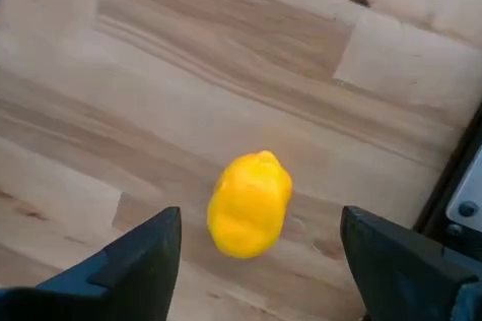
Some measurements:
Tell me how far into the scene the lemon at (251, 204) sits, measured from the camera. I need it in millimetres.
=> I'd say 188mm.
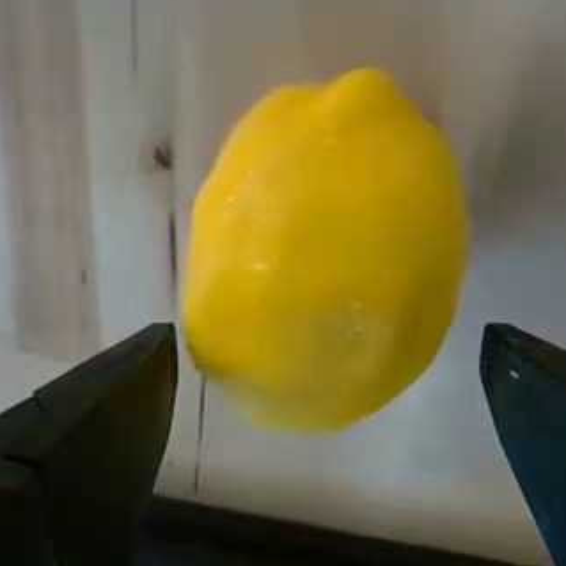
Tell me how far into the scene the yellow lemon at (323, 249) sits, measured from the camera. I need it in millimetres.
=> I'd say 86mm.
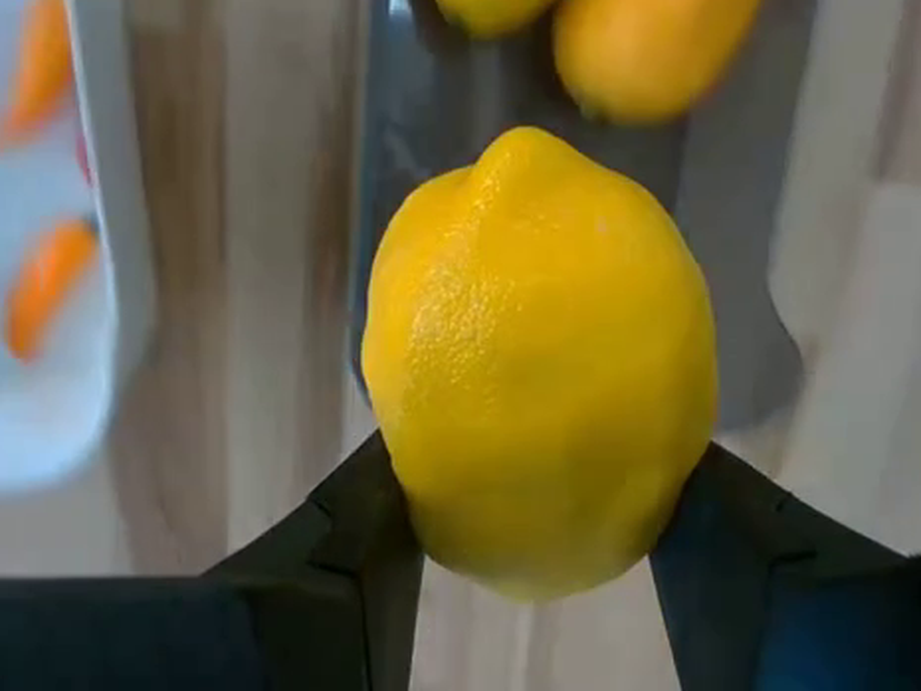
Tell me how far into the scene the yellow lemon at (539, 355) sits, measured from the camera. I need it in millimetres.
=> I'd say 74mm.
